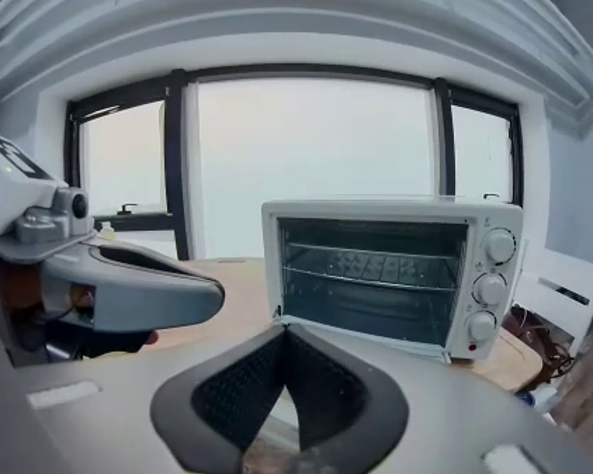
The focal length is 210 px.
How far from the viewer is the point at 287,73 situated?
3.336 ft

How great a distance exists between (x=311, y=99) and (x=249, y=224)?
824 millimetres

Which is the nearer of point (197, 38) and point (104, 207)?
point (197, 38)

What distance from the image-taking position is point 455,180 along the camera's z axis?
4.183 ft

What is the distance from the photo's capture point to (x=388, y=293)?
34.7 cm

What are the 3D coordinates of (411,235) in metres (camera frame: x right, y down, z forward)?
(0.176, 0.000, 0.305)

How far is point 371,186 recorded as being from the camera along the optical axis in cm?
125.3

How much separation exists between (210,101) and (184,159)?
1.234 feet

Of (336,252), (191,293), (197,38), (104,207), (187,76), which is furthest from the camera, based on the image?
(104,207)

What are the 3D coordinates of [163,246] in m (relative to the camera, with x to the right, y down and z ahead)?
(-0.805, 0.070, 1.155)

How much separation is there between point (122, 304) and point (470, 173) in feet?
6.126

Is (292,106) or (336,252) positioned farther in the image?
(292,106)

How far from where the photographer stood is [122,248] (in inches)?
5.15

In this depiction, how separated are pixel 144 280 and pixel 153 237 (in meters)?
1.322

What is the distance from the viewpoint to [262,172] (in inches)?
45.42

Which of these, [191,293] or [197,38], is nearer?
[191,293]

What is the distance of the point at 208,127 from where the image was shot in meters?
1.066

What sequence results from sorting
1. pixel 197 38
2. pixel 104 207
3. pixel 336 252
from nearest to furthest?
pixel 336 252 → pixel 197 38 → pixel 104 207

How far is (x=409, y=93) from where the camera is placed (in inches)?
44.63

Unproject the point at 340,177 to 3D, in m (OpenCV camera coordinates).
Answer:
(0.265, -0.349, 1.216)

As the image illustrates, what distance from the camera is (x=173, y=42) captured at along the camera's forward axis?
665mm

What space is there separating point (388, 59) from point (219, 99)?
0.995m

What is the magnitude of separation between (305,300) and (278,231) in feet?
0.487
